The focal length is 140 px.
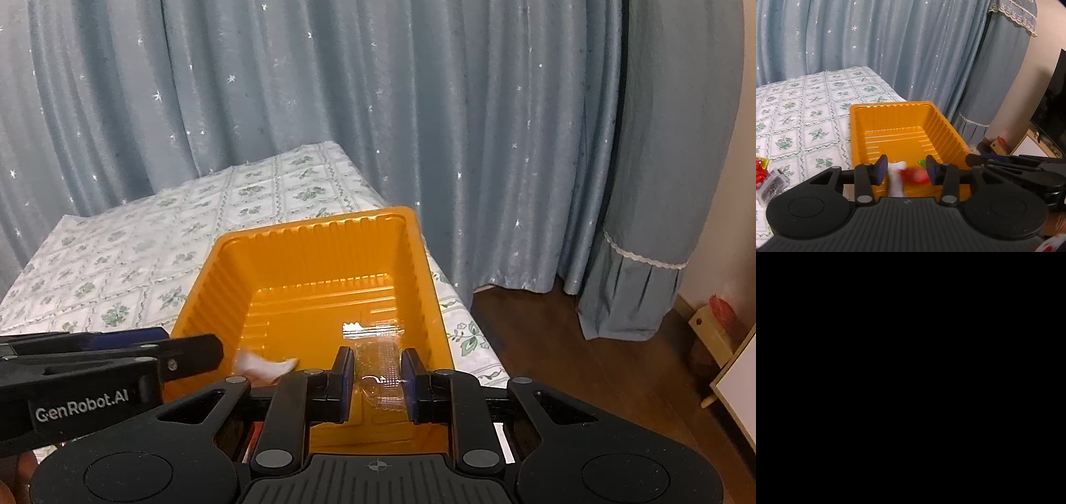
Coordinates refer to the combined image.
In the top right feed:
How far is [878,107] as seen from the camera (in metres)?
0.333

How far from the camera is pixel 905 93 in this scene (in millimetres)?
1000

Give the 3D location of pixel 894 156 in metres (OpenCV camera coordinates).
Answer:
(-0.026, 0.074, 0.306)

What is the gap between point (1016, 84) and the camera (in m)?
1.042

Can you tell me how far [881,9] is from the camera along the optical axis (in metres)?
0.606

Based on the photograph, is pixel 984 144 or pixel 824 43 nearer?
pixel 824 43

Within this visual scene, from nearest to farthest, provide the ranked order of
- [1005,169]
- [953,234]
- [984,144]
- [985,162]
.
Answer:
[953,234], [1005,169], [985,162], [984,144]

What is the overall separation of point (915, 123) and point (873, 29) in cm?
60.6

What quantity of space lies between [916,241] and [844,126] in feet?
1.145

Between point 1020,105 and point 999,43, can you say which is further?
point 1020,105

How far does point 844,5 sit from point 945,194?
81.7 cm

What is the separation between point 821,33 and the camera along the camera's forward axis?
20.42 inches

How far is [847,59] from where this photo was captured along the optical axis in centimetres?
66.7

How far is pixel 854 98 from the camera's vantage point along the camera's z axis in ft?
1.486

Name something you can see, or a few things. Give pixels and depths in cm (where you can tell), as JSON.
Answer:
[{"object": "clear packet", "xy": [771, 186]}, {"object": "red snack packet", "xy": [760, 170]}, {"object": "blurred red-and-white snack packet", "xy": [909, 175], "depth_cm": 24.9}, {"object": "orange plastic tray", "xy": [942, 124], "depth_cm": 33.0}, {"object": "floral cloth", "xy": [804, 108], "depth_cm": 36.3}, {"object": "black screen", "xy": [1054, 108]}]

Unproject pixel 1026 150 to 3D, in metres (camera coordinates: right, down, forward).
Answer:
(0.997, 0.229, 0.881)

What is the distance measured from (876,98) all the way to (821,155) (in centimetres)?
26.4

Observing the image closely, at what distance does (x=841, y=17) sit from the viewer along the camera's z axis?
1.733ft
